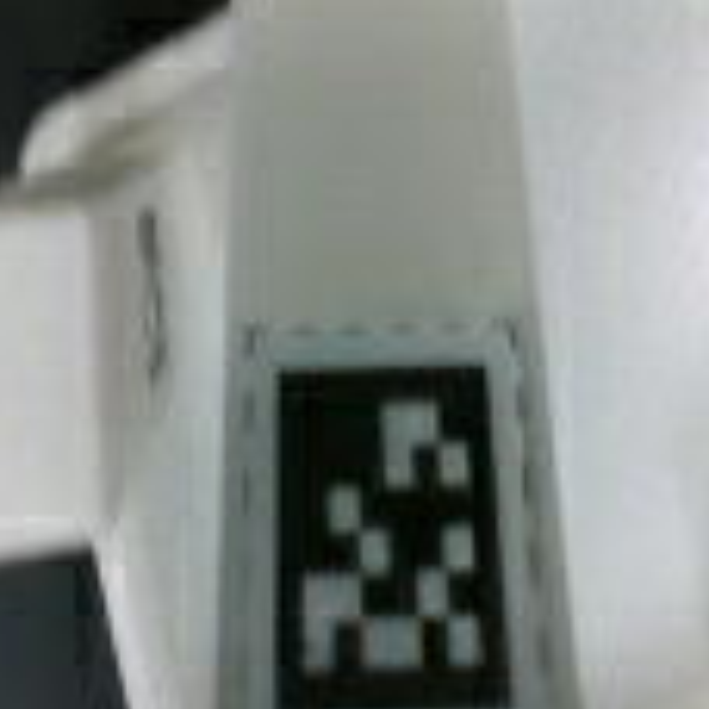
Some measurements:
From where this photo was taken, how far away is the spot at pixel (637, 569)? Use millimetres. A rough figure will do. approx. 287 millimetres
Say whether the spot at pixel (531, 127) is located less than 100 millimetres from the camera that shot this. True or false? false
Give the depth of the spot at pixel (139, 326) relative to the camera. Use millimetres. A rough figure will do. approx. 192 millimetres
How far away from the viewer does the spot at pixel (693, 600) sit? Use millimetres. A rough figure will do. approx. 288 millimetres
